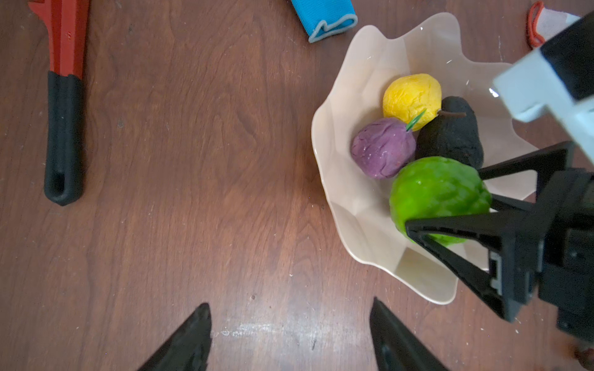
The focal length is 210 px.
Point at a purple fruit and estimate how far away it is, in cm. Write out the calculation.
Location: (382, 148)
Endpoints: (364, 127), (402, 166)
Size in pixels = sqrt((402 - 364)^2 + (166 - 127)^2) = 54 px
Real size ≈ 5.3 cm
Depth = focal length * real size / size in pixels = 210 * 5.3 / 54 = 20.6 cm
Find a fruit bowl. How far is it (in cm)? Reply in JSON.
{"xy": [380, 59], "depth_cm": 22.2}
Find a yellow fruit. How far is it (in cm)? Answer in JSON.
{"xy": [413, 94], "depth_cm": 21.7}
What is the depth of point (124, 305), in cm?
19.6
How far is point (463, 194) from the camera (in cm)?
16.9
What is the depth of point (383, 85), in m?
0.240
